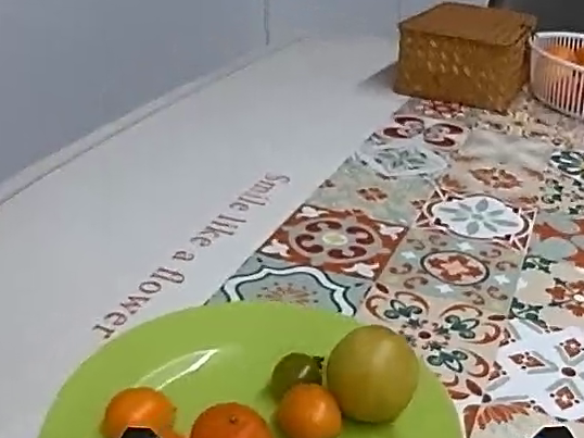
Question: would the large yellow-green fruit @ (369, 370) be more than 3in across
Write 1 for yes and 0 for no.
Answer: 0

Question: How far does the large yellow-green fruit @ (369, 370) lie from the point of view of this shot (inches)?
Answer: 13.3in

